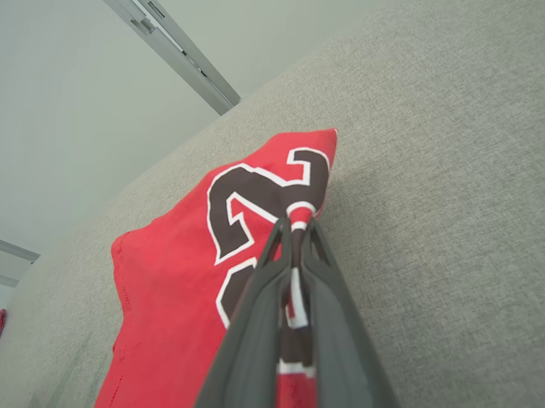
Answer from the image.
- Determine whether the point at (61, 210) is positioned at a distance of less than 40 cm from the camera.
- nope
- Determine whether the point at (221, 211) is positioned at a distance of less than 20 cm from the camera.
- yep
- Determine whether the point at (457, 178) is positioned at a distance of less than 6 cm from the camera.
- nope
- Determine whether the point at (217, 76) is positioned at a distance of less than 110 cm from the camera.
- yep
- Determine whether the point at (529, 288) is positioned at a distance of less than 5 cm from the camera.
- nope
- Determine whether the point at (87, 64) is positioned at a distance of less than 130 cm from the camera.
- yep
